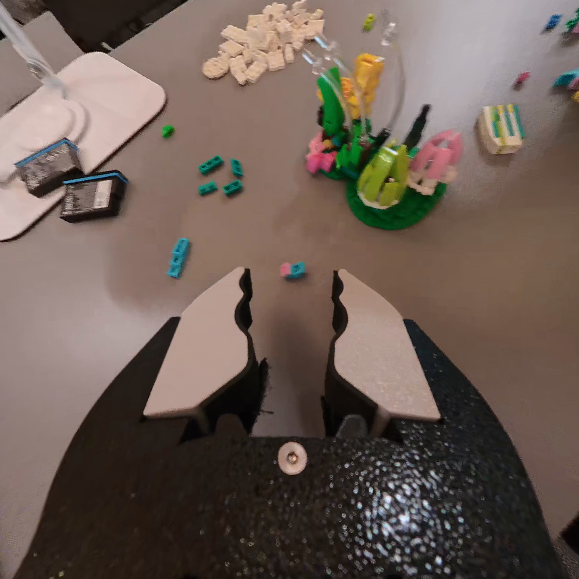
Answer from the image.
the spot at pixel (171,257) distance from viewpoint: 20 cm.
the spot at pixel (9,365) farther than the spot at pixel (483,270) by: 3 cm.
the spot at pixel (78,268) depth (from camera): 21 cm.
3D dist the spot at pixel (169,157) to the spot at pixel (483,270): 28 cm.
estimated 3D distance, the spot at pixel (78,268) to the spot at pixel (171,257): 9 cm.
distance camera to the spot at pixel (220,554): 4 cm.
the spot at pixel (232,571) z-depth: 4 cm.
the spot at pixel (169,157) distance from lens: 23 cm.
